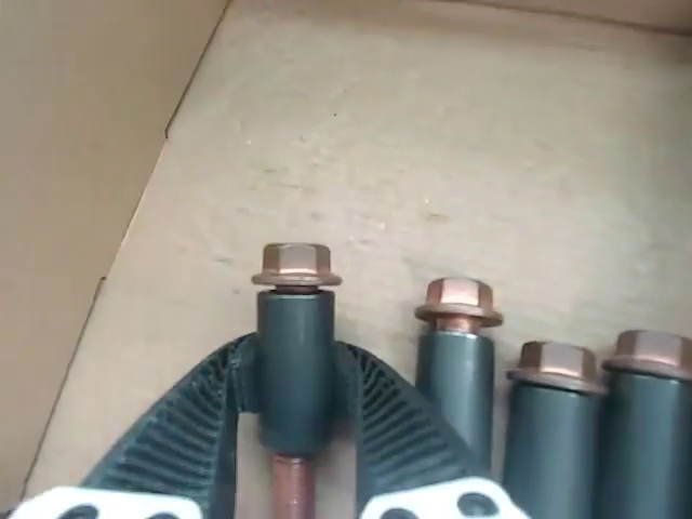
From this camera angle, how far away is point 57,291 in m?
0.146

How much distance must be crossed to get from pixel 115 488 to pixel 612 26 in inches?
7.19

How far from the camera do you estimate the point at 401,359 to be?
14.0 centimetres

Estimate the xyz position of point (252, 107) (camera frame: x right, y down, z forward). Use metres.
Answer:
(-0.036, -0.054, 0.175)

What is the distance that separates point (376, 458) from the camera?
86 mm

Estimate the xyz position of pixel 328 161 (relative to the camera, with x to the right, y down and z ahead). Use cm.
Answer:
(-0.9, -3.3, 16.3)

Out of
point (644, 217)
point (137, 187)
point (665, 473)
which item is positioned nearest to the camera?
point (665, 473)

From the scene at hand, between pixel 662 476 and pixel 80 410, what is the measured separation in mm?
157

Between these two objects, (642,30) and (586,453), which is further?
(642,30)

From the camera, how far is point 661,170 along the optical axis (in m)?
0.142

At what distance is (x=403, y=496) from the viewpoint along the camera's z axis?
7.6 centimetres

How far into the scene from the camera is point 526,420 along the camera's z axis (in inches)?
4.39

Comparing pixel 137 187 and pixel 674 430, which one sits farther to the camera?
pixel 137 187

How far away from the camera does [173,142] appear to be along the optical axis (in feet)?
0.582

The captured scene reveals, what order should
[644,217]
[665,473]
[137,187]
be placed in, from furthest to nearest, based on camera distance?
[137,187] > [644,217] > [665,473]

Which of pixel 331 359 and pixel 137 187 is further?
pixel 137 187

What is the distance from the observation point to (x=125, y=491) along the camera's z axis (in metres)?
0.076

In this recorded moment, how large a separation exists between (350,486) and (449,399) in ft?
0.122

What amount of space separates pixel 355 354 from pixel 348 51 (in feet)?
0.365

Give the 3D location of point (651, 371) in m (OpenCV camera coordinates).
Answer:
(0.065, 0.024, 0.107)

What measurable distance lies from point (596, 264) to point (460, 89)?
0.227 feet

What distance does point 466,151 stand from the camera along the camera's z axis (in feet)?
0.503
